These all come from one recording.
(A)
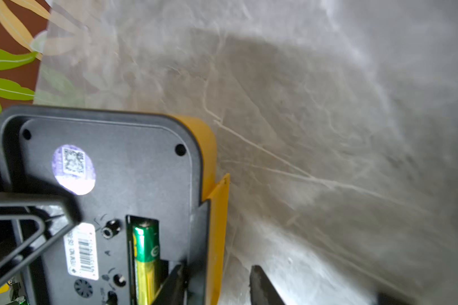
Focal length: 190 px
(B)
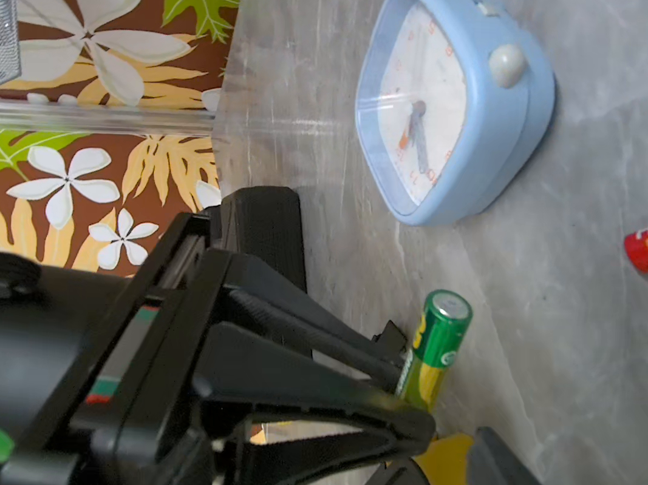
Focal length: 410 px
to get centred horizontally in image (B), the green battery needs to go left.
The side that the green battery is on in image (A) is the left.
